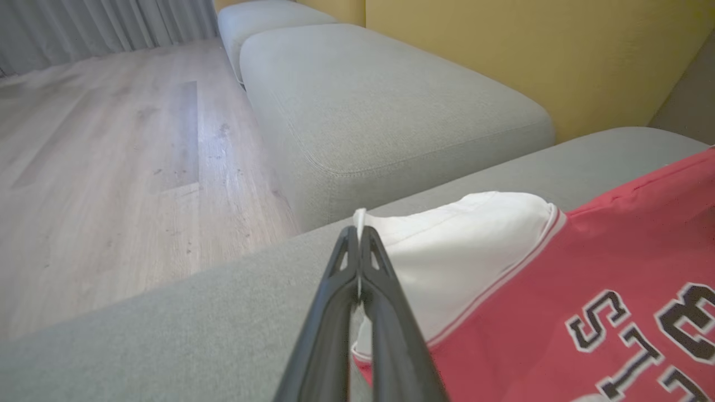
Of pixel (115, 55) and pixel (74, 240), the one farther from the camera is pixel (115, 55).
The photo places pixel (530, 344) at a depth of 187 mm.
From the look of it, pixel (408, 114) is 514 mm from the camera.
Measured point to point, pixel (409, 168) and pixel (530, 344) are 321 mm apart.
Pixel (450, 30) sits 824 mm from the camera.
